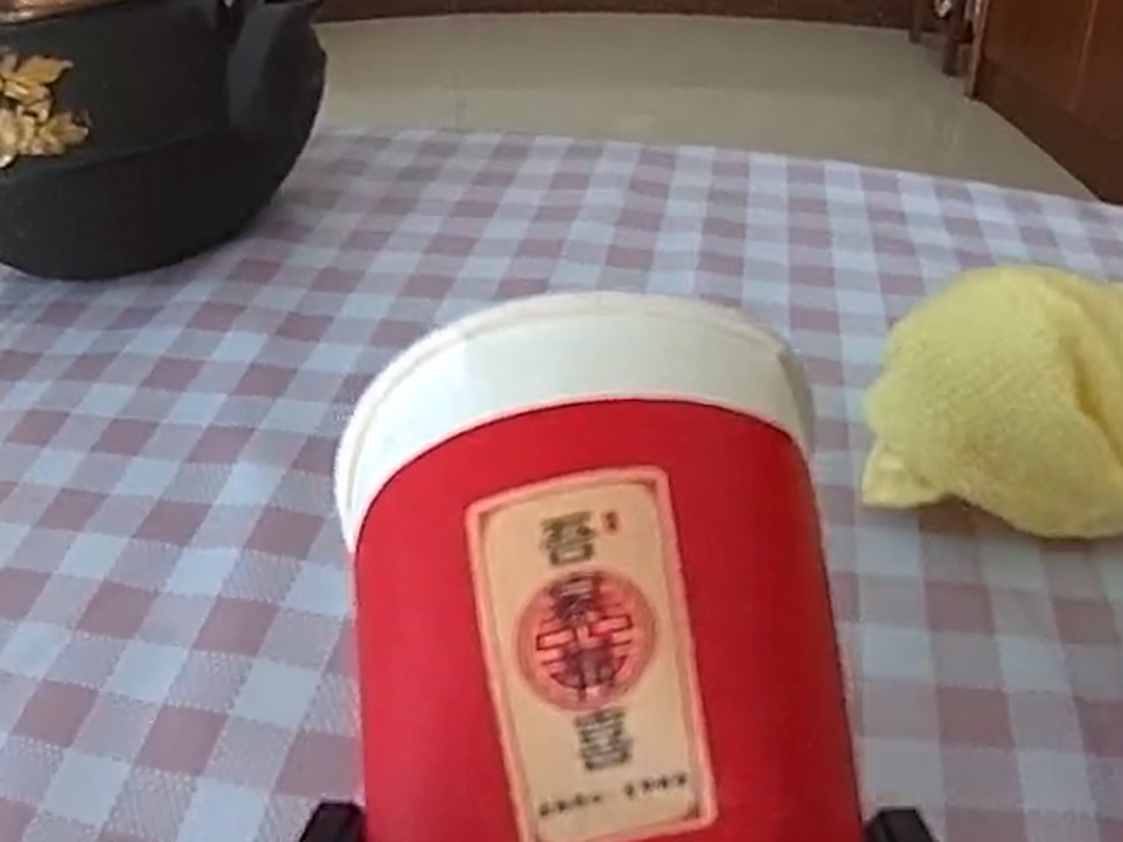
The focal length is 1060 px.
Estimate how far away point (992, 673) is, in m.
0.199
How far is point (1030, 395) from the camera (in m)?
0.197
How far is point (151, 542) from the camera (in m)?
0.222
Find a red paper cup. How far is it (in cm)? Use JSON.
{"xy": [607, 735], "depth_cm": 9.8}
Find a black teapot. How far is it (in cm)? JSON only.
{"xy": [118, 111], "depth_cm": 26.1}
